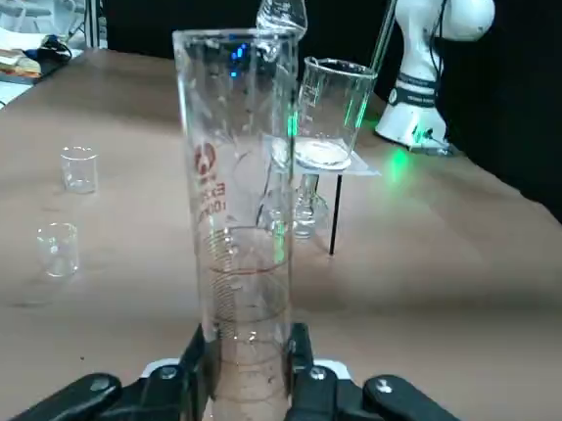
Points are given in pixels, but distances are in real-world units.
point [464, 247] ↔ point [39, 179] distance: 70 cm
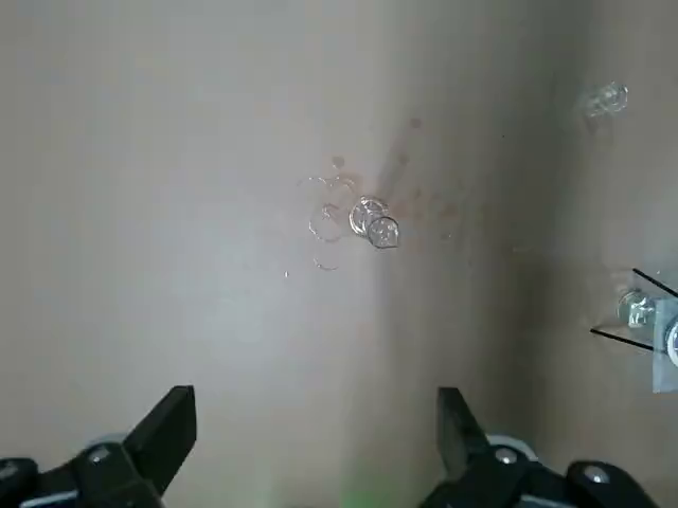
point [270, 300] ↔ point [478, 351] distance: 34 cm
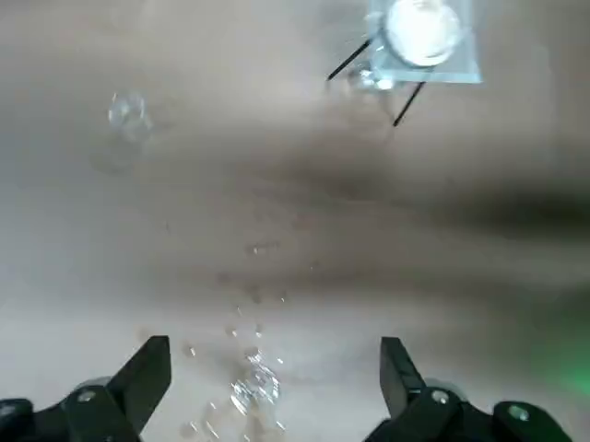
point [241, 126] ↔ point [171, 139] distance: 9 cm
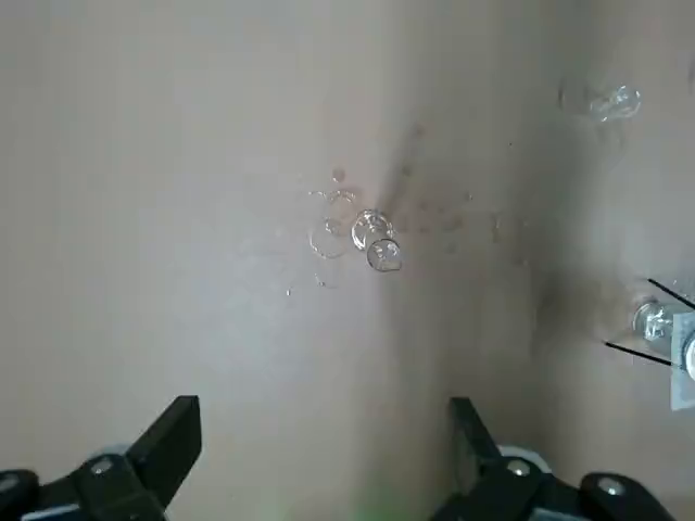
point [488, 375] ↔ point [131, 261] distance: 56 cm
